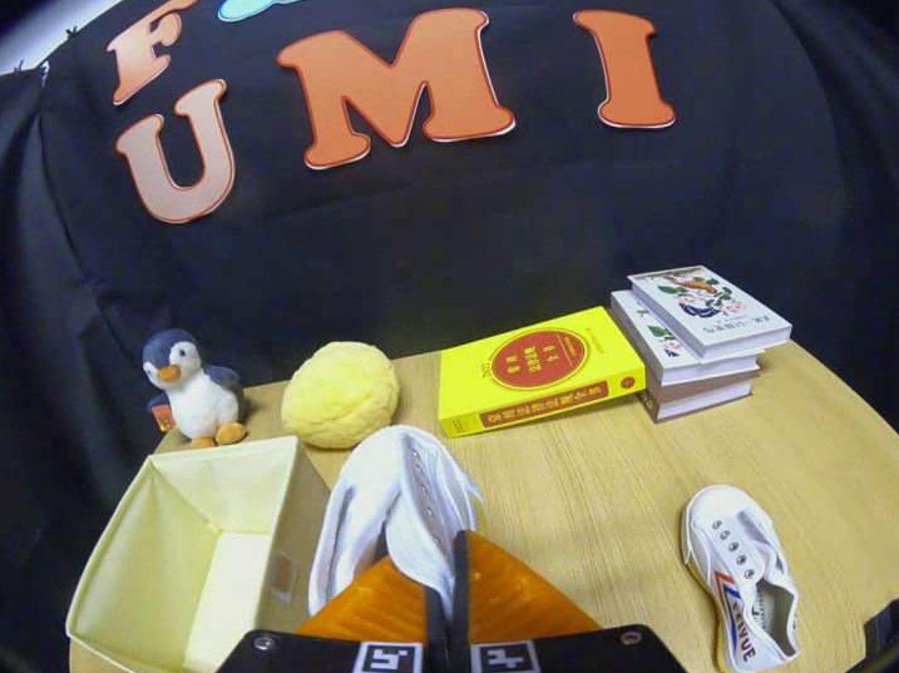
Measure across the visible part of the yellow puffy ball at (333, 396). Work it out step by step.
Actual size ≈ 15.4 cm
Edges: (282, 396), (399, 396)
Size in the image = 399 - 282 = 117 px
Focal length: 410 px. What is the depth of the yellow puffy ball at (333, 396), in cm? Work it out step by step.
Distance from the camera = focal length × actual size / size in the image = 410 × 15.4 / 117 = 54.0 cm
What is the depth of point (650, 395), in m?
0.46
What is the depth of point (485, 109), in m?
0.53
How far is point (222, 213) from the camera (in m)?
0.66
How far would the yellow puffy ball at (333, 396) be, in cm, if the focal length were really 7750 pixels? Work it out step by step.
Distance from the camera = focal length × actual size / size in the image = 7750 × 15.4 / 117 = 1020.1 cm
